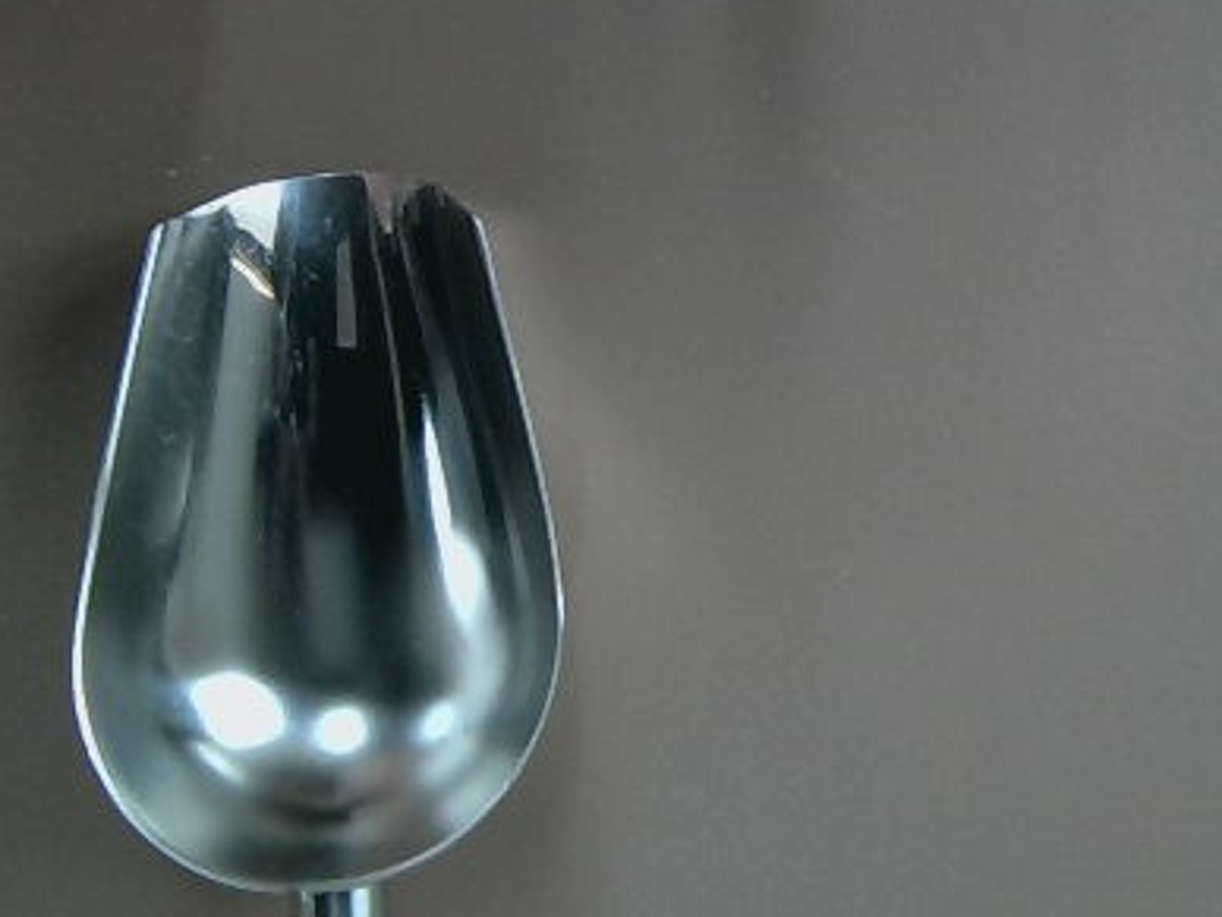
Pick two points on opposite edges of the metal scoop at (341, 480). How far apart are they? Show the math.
True size: about 14.7 cm
Opposite edges: (279, 886), (388, 182)
Size in the image = sqrt((388 - 279)^2 + (886 - 182)^2) = 712 px
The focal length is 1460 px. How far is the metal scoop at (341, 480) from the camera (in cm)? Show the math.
Distance = focal length * true size / size in the image = 1460 * 14.7 / 712 = 30.1 cm
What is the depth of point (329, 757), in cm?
30.7
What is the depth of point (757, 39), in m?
0.335
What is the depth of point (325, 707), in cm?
30.8
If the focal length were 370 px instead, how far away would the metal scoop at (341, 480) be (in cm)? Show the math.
Distance = focal length * true size / size in the image = 370 * 14.7 / 712 = 7.6 cm
